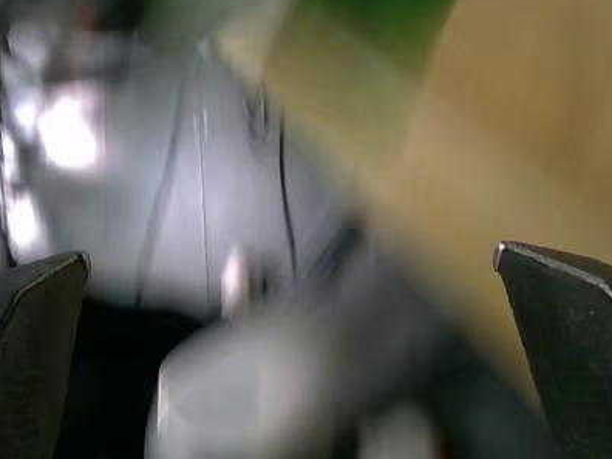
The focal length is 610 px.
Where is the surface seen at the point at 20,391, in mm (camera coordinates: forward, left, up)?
(71, 35, -20)

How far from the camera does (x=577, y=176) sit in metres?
0.238

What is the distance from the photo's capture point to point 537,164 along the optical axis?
24.9cm

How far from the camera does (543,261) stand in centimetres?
9.4

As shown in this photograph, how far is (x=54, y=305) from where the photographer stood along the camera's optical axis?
0.084 meters

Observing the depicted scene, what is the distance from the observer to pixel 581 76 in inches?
9.44

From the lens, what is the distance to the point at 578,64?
24.1 cm

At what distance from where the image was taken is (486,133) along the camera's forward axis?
265mm

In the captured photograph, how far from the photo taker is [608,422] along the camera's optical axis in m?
0.078

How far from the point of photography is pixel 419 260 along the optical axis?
0.924 feet
